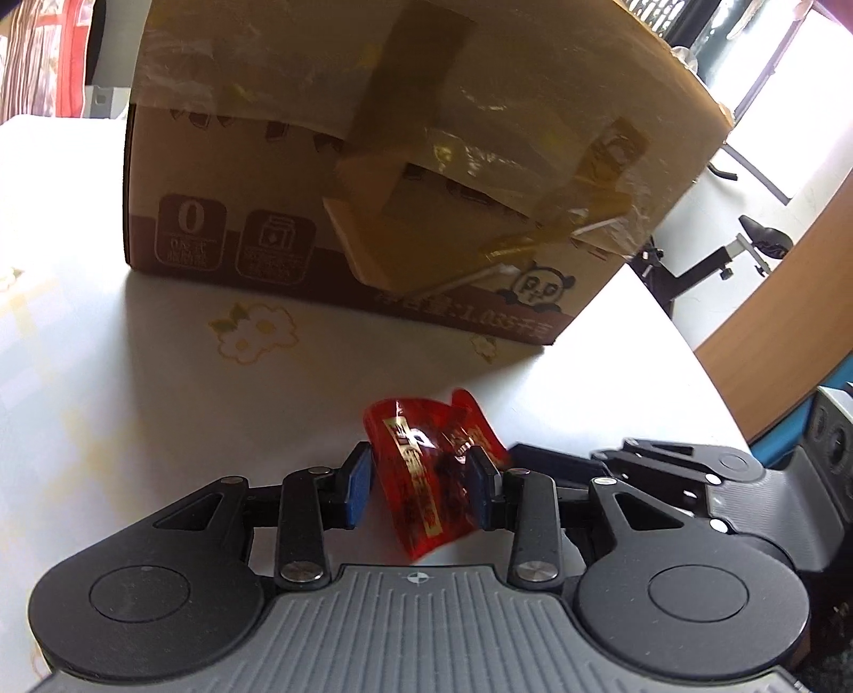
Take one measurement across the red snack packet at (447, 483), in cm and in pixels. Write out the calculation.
Actual span ≈ 6.1 cm
Endpoints: (420, 398), (465, 536)
Apparent span = √((465 − 420)² + (536 − 398)²) = 145 px
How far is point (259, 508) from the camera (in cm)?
9.1
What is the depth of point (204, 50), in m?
0.098
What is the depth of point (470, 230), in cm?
17.9
